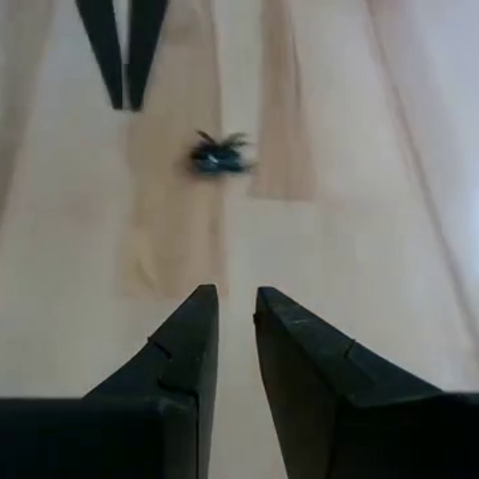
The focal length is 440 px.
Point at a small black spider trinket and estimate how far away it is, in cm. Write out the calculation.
Position in the image: (214, 155)
Edges: (191, 152), (241, 155)
Size in pixels = √((241 − 191)² + (155 − 152)²) = 50 px
True size ≈ 2.3 cm
Depth = focal length × true size ÷ size in pixels = 440 × 2.3 ÷ 50 = 20.2 cm
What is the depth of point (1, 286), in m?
0.153
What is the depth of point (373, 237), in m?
0.190
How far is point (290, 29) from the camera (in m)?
0.250
